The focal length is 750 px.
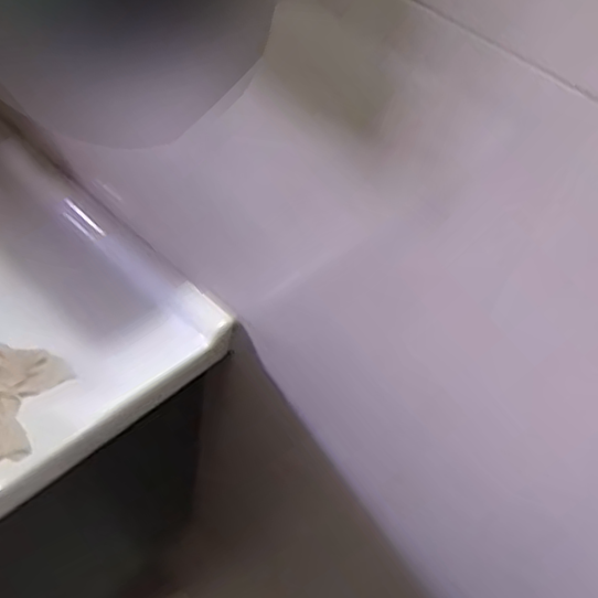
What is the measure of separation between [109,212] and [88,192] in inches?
1.27

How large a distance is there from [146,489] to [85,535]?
103 mm

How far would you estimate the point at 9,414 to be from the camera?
59.6cm

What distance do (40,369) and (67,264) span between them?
11.09 inches

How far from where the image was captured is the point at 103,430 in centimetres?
60.4

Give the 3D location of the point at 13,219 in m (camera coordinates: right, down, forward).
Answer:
(-0.330, -0.092, 0.847)

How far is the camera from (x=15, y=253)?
870 mm

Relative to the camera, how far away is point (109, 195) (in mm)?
840

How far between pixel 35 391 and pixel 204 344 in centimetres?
15.2

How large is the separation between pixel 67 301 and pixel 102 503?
264 millimetres

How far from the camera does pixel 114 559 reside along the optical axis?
955mm

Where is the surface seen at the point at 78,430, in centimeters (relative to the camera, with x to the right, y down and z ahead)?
(-18.1, 10.8, 59.2)

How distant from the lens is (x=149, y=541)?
3.142 ft

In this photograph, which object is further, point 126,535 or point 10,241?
point 126,535

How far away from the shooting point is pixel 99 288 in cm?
89.0

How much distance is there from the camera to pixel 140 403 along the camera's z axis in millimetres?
631

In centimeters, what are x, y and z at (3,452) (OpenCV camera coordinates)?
(-23.3, 12.1, 56.3)

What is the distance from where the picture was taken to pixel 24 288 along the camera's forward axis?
0.891m

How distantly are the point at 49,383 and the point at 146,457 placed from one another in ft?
1.067
